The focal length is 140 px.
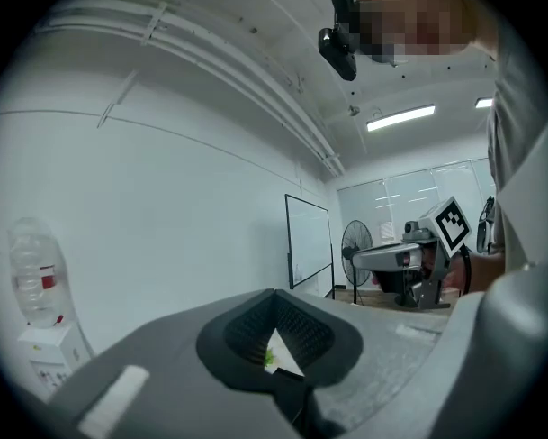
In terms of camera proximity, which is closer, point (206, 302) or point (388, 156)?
point (206, 302)

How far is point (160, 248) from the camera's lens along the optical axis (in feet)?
2.254

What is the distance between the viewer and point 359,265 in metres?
0.175

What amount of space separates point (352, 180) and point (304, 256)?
2452mm

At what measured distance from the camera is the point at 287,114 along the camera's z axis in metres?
1.360

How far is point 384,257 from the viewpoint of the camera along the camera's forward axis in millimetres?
153

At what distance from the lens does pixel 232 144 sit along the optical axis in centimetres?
125.0

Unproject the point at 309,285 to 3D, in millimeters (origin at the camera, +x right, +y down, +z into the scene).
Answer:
(541, 985, 1882)

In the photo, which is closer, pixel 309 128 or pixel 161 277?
pixel 161 277

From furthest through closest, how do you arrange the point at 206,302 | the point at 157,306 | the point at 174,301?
the point at 206,302, the point at 174,301, the point at 157,306

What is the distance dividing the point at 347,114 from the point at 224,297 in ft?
10.381

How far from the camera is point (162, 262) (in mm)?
679

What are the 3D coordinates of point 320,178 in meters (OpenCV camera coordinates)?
(1.114, -0.989, 3.074)

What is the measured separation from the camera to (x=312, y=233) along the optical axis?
1.574m

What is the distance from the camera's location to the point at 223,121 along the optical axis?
1200 millimetres

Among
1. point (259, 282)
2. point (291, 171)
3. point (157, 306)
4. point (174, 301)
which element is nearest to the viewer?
point (157, 306)

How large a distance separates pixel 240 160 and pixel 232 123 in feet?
1.566

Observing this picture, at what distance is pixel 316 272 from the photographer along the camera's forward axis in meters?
1.513

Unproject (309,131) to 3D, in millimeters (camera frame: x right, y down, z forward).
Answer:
(514, -1291, 1756)

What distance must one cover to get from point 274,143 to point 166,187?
5.208ft

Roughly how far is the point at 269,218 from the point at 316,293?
1512mm

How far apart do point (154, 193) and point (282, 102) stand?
1.524 meters

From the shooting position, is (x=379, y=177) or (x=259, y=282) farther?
(x=379, y=177)
